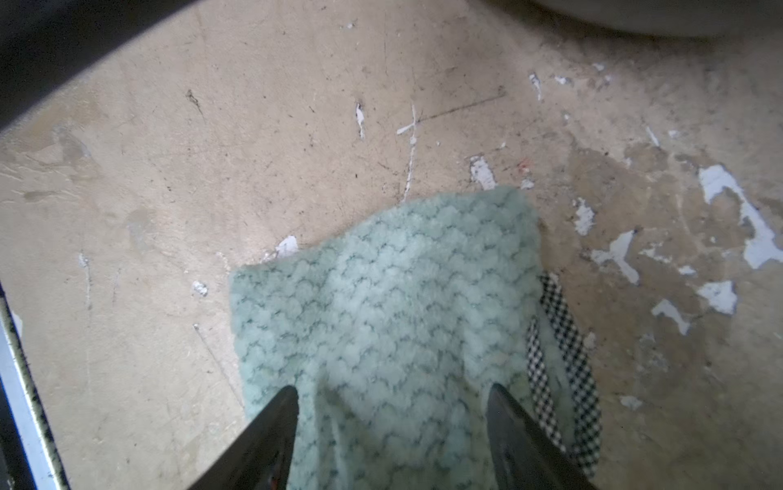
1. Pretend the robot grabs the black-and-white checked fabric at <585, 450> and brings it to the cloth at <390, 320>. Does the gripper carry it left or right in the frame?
left
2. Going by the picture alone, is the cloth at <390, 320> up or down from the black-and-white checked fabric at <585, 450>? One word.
up
